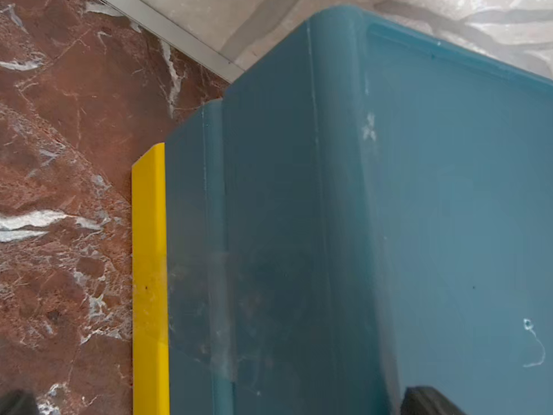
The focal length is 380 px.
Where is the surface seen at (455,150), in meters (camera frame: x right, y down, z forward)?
(0.063, -0.020, 0.149)

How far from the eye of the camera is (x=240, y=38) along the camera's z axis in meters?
0.363

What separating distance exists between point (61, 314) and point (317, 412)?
0.214 meters

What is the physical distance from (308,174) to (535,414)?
123 mm

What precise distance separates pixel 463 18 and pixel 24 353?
0.391m

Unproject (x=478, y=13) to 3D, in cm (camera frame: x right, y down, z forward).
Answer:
(14.6, -13.5, 30.4)

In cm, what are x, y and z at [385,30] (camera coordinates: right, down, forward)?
(3.4, -5.3, 12.7)

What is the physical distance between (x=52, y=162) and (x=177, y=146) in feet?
0.403

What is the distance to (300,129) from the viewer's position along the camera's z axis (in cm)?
12.6

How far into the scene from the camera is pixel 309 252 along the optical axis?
122 mm

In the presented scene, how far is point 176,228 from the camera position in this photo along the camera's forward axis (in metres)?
0.207

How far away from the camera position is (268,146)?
14.0 centimetres

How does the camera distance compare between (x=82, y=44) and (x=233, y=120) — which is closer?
(x=233, y=120)

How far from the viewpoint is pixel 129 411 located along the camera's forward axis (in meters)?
0.275

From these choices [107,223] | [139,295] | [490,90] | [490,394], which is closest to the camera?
[490,394]

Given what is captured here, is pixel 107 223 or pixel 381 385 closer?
pixel 381 385

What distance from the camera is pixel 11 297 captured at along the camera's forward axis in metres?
0.235

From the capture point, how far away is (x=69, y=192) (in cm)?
26.4

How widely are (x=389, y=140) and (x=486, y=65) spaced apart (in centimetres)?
6.9

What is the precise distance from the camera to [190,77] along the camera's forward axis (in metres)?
0.337

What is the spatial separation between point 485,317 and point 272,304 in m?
0.075

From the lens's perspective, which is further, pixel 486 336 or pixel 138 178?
pixel 138 178

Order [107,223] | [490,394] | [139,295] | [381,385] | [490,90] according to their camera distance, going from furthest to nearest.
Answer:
[107,223] > [139,295] > [490,90] > [490,394] > [381,385]
